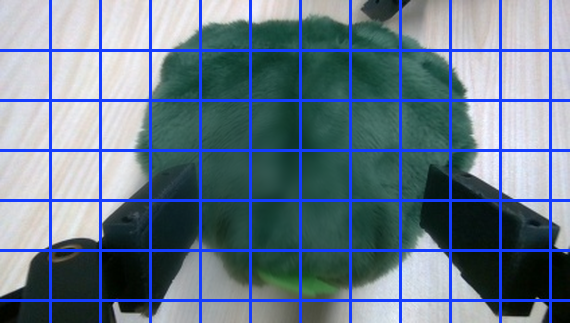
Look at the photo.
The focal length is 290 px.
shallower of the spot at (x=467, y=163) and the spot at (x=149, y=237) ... the spot at (x=149, y=237)
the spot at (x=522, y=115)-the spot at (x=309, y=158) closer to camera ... the spot at (x=309, y=158)
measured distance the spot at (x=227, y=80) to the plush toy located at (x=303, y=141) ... 4 cm
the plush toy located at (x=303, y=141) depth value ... 11 cm
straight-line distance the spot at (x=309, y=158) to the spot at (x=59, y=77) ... 20 cm
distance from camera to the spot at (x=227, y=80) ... 12 cm
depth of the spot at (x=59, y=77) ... 20 cm
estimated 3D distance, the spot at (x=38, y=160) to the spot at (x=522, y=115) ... 31 cm
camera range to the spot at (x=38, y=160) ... 18 cm
